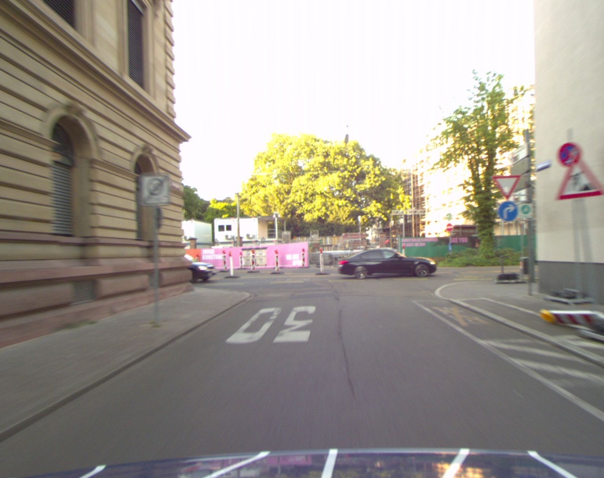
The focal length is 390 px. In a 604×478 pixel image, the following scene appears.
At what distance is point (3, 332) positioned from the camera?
6.61 meters

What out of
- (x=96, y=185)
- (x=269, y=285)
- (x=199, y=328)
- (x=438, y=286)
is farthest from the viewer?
(x=269, y=285)

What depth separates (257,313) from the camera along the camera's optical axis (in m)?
10.8

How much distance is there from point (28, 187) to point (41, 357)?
3078 mm

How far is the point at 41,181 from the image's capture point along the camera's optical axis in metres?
7.89

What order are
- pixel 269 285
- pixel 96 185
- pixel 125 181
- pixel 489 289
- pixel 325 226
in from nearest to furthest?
pixel 96 185
pixel 125 181
pixel 489 289
pixel 269 285
pixel 325 226

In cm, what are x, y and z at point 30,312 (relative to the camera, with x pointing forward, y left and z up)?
(710, 465, -128)

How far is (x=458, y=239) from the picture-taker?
27.2 m

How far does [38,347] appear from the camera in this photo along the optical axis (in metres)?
7.01

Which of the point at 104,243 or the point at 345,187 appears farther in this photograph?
the point at 345,187

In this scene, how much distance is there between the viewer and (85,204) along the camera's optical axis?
939 cm

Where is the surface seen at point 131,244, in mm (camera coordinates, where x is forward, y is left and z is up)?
(11173, 4620, -187)

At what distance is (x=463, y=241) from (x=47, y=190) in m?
25.5

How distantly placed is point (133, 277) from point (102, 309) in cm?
167

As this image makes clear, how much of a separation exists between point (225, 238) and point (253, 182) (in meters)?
21.6

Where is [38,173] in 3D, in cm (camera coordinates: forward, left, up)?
(787, 493, 122)

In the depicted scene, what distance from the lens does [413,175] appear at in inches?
2599

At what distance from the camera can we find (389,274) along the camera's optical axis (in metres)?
18.7

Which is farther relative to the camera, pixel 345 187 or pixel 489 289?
pixel 345 187

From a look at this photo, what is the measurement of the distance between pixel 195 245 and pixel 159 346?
129 ft

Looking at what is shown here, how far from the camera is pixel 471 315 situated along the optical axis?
914 cm

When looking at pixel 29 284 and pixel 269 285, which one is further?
pixel 269 285

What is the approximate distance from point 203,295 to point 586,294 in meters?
11.8
